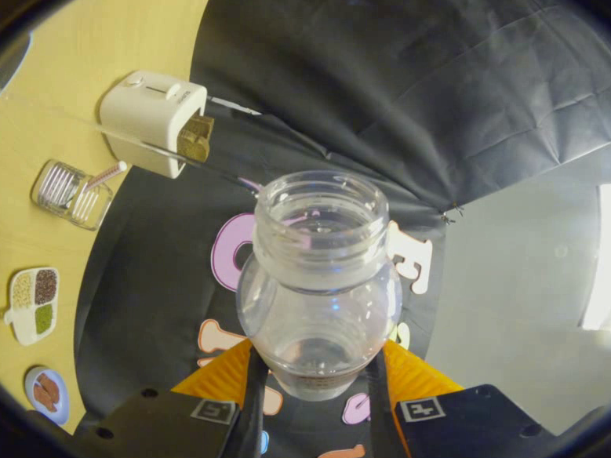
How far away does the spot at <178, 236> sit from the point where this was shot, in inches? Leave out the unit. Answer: 28.2
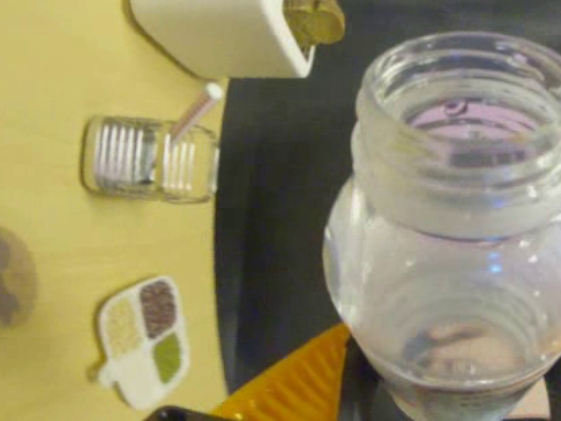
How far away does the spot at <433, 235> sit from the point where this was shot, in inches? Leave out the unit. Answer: 2.9
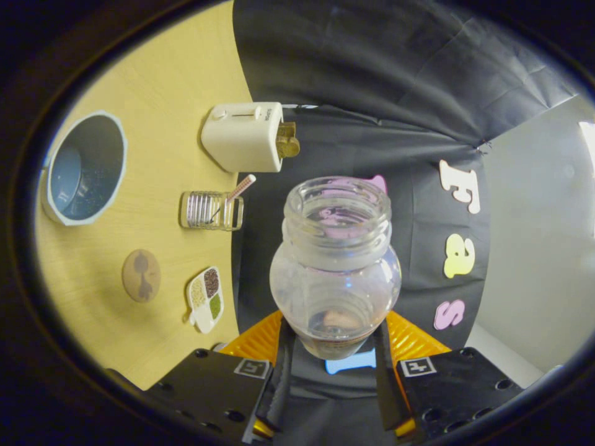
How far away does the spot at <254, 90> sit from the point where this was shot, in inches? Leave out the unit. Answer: 27.2
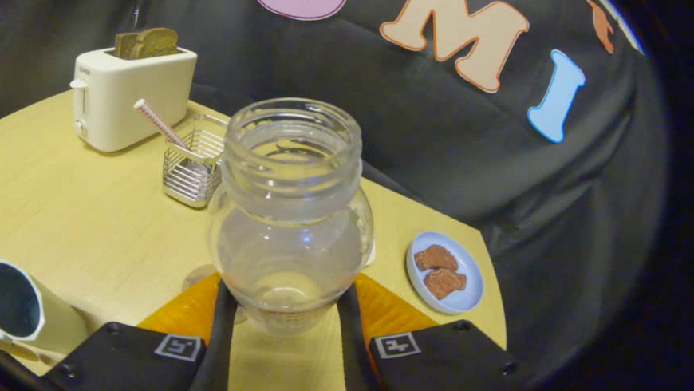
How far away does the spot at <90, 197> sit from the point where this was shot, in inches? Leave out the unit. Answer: 8.8
